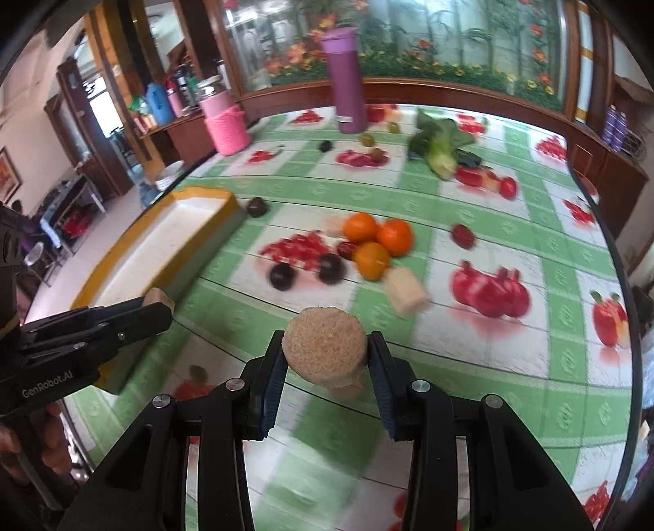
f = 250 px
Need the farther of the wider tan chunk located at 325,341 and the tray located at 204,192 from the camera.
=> tray
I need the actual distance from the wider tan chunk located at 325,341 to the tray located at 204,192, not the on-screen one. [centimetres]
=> 30.9
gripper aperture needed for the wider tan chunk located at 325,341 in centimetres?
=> 3.6
